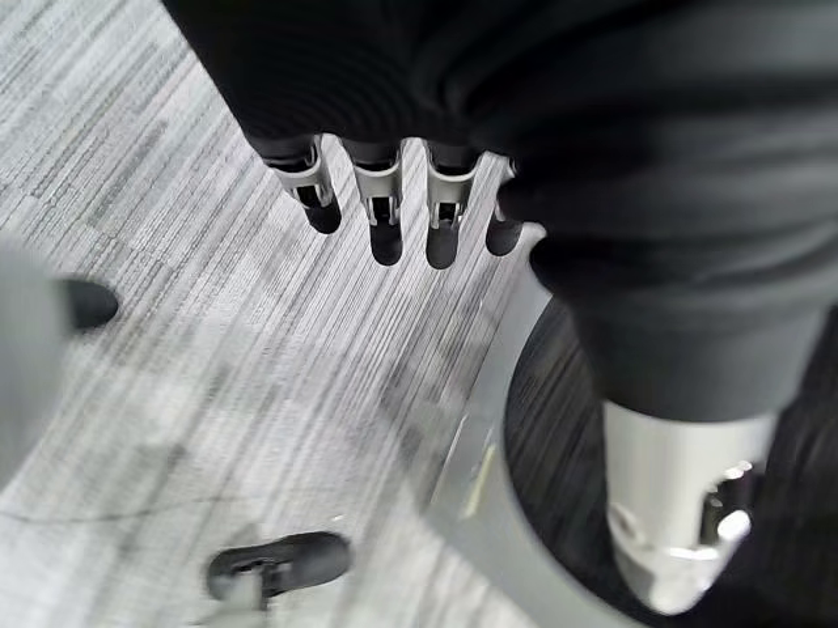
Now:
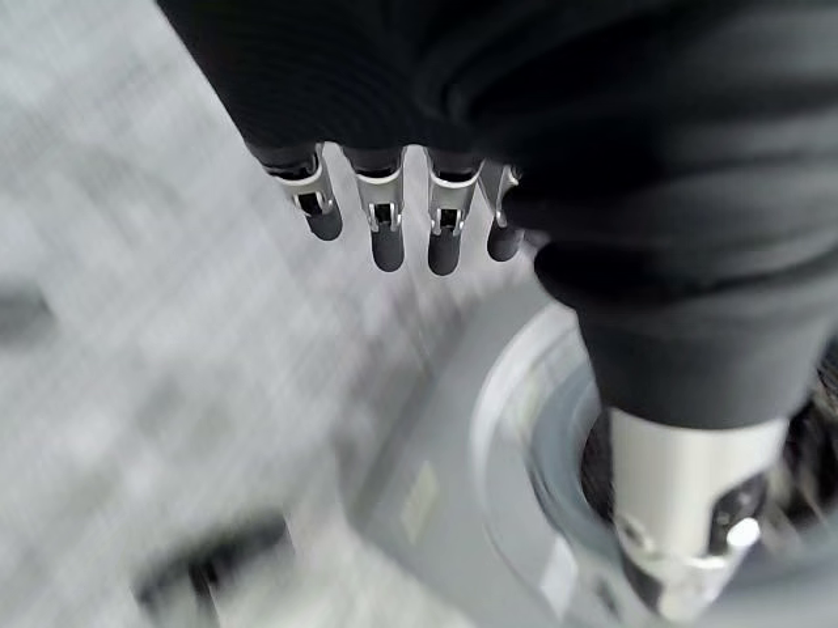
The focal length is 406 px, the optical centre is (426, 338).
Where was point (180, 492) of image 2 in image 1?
[243, 477]
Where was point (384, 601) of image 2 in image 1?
[470, 604]
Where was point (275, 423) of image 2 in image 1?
[329, 407]
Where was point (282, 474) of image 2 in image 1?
[341, 459]
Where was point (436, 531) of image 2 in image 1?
[504, 516]
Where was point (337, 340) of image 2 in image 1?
[385, 319]
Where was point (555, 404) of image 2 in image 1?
hidden
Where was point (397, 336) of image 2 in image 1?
[451, 310]
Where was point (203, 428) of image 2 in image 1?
[260, 414]
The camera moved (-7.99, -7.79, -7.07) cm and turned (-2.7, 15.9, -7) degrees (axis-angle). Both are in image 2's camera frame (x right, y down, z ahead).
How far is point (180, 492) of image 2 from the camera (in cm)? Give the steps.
Same point in image 1: (243, 477)
Lens distortion: small
Without the rotation = (243, 477) rotated by (2.7, -15.9, 7) degrees = (69, 446)
Parallax in x = 69 − 180 = -111 px
Pixels from centre = 69 − 426 = -357 px
Depth = (focal length × move right − pixels from centre × move ahead) / parallax = (406 × (-7.99) − (-357) × (-7.07)) / (-111) = (-3243.94 − 2523.99) / (-111) = -5767.93 / (-111) = 52.0 cm
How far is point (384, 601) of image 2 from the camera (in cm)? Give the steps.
Same point in image 1: (470, 604)
Lens distortion: small
Without the rotation = (470, 604) rotated by (2.7, -15.9, 7) degrees = (326, 579)
Parallax in x = 326 − 384 = -58 px
Pixels from centre = 326 − 426 = -100 px
Depth = (focal length × move right − pixels from centre × move ahead) / parallax = (406 × (-7.99) − (-100) × (-7.07)) / (-58) = (-3243.94 − 707) / (-58) = -3950.94 / (-58) = 68.1 cm
